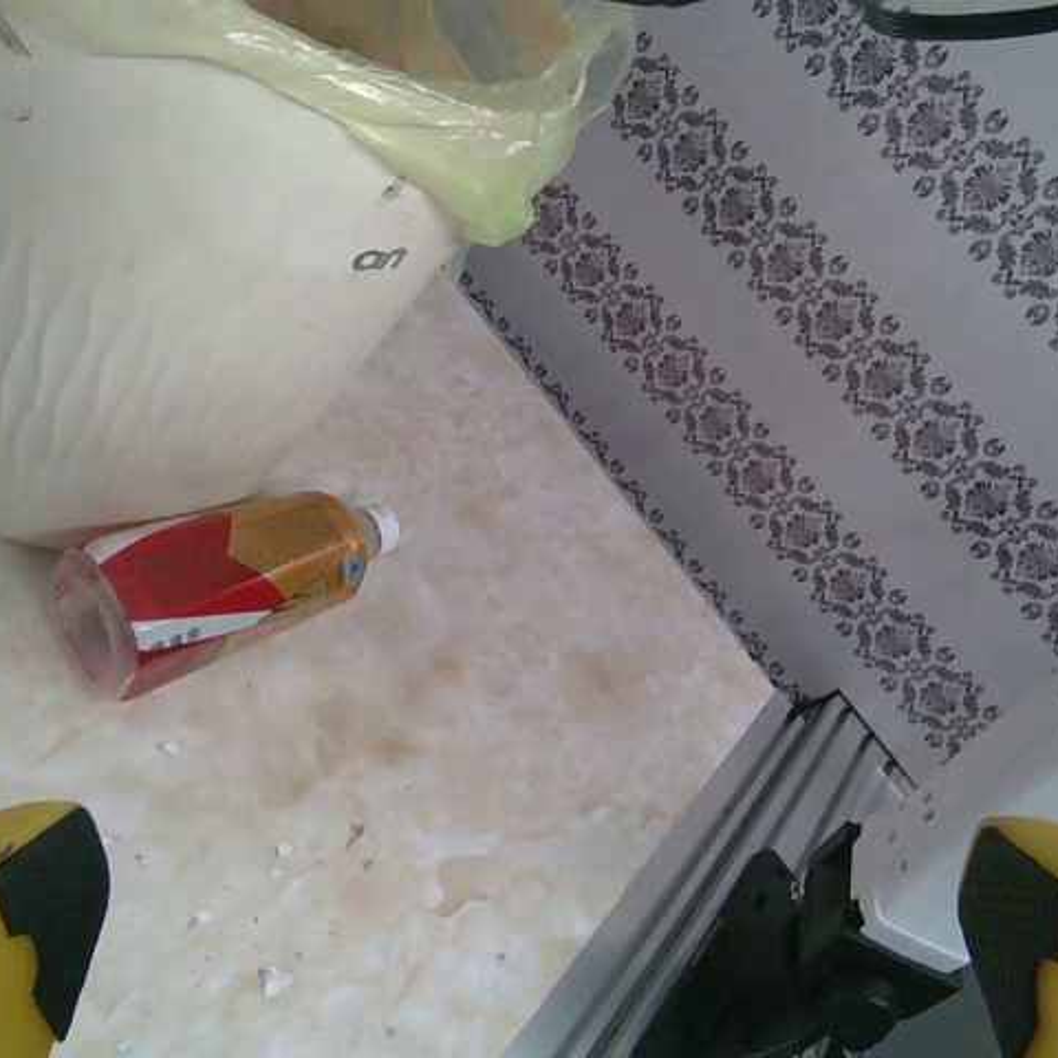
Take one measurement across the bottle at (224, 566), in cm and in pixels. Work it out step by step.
Physical span ≈ 6.4 cm
Edges: (201, 515), (257, 637)
Apparent span = √((257 − 201)² + (637 − 515)²) = 134 px
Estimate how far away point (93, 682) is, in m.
0.40
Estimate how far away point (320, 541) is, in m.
0.45
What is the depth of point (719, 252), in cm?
70.8
